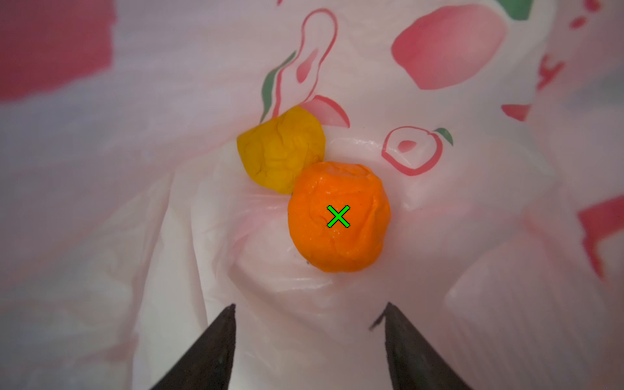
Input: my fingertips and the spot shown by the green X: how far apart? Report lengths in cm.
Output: 8
